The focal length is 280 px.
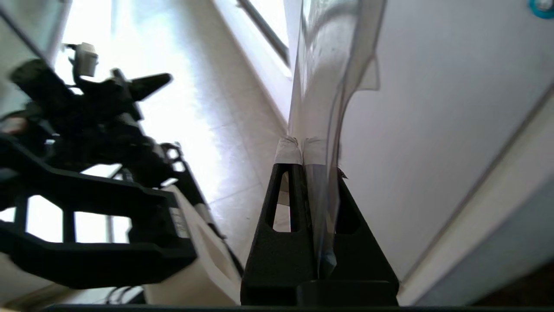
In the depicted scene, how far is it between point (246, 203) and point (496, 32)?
1.40 meters

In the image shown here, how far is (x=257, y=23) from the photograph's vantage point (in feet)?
5.74

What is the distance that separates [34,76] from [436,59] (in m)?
0.62

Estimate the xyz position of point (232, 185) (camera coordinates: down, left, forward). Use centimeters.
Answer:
(17.3, 28.7, 171.1)

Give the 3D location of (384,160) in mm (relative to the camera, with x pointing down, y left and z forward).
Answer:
(10, -297, 802)

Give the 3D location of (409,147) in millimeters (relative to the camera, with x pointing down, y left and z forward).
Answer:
(-23, -305, 664)

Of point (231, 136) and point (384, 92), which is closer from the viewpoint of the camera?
point (384, 92)

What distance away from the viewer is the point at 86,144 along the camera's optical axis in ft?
1.51

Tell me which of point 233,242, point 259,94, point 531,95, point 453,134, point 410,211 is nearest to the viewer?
point 531,95

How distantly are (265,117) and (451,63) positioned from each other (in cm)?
160.6

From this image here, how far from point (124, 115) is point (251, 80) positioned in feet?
6.24

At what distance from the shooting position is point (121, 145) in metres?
0.50

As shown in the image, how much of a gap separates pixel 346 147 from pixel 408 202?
1.084ft

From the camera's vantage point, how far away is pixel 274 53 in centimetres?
149.7

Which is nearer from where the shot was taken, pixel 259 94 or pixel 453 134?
pixel 453 134

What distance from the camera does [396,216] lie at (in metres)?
0.86

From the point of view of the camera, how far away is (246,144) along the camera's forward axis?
1.90 m

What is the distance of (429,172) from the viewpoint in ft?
2.06

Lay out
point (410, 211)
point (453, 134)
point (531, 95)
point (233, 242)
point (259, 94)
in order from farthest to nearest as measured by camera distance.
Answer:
1. point (259, 94)
2. point (233, 242)
3. point (410, 211)
4. point (453, 134)
5. point (531, 95)

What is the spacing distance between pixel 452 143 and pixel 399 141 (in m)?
0.17

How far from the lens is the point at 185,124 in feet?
7.13

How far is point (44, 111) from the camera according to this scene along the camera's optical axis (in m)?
0.42

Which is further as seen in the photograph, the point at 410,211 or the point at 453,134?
the point at 410,211
